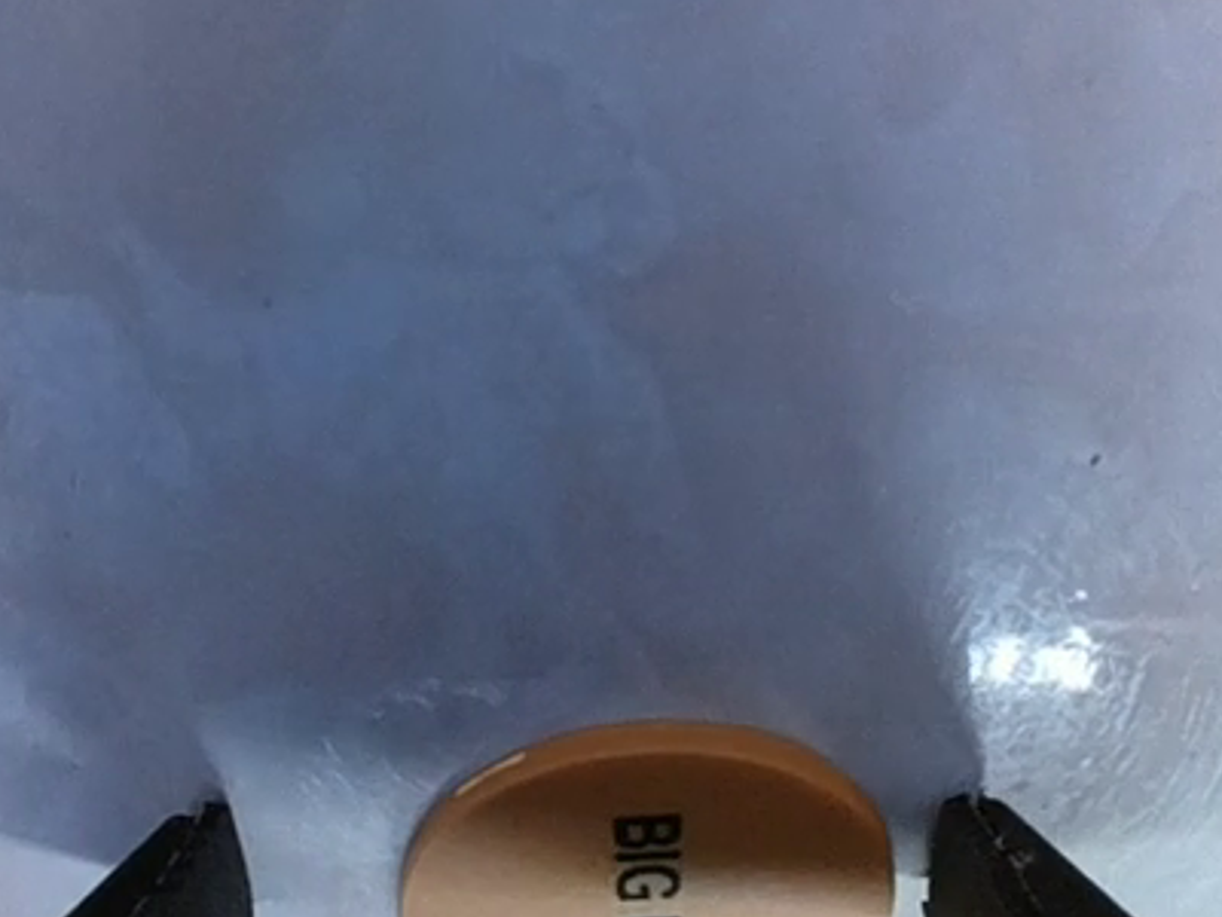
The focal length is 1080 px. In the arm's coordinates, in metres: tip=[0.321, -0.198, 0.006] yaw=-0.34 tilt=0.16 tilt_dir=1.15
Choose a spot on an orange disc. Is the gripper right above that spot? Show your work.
Orange disc: pixel (643, 887)
Spot straight below the gripper: (584, 869)
Offset right in the image ≈ 0.005 m
Offset up in the image ≈ 0.001 m
Image right, in the arm's axes = (cos(yaw), sin(yaw)) = (cos(-0.34), sin(-0.34)) = (0.943, -0.333)
Image up, in the arm's axes = (-sin(yaw), cos(yaw)) = (0.333, 0.943)
Move = offset right × image right + offset up × image up = 0.005 × (0.943, -0.333) + 0.001 × (0.333, 0.943) = (0.005, -0.001) m
Target = tip + move = (0.321, -0.198) + (0.005, -0.001) = (0.326, -0.199) m
Length of the move = √(0.005² + (-0.001)²) = 0.005 m
Lined up (within 0.02 m)? 0.005 < 0.02, so yes
